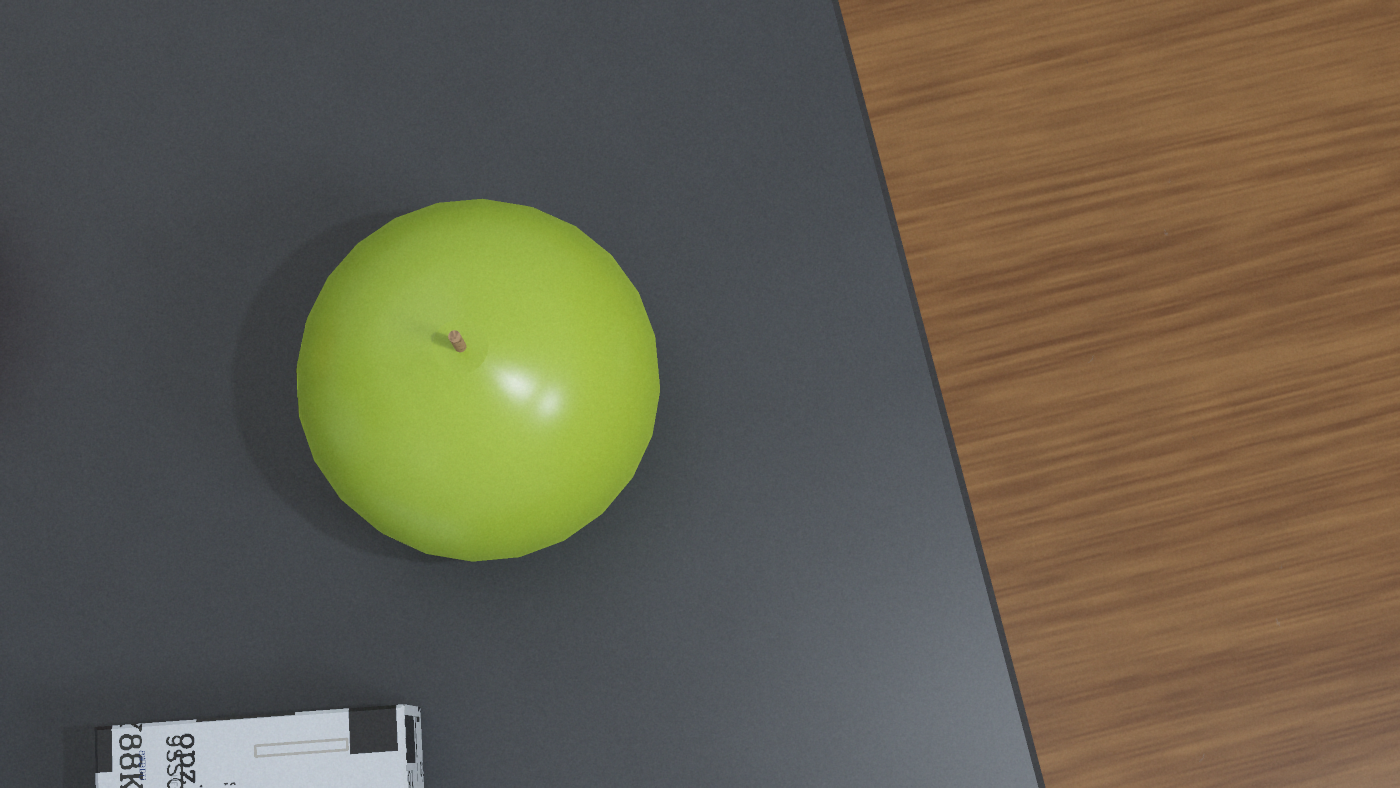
How far is the surface at <1071, 297> from where the picture was taken? A rough figure will do. Tell me briefly.
I'd estimate 53 inches.
From the camera, how far is the surface at <1358, 326>? A rough figure will do. Tell me briefly.
Maybe 52 inches.
farther from camera: the surface at <392, 577> or the surface at <1068, 245>? Tell me briefly.
The farther one is the surface at <1068, 245>.
